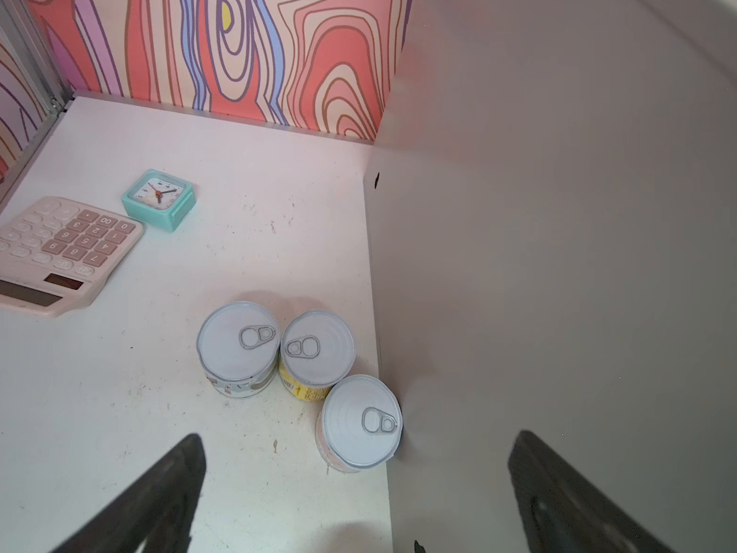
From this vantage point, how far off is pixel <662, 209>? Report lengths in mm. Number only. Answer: 105
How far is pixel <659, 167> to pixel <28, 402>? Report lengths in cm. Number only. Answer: 46.3
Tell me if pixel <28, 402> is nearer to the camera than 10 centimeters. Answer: no
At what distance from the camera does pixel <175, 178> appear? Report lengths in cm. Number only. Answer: 40.3
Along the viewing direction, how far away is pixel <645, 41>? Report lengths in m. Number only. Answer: 0.113
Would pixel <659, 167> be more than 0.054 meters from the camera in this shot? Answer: yes
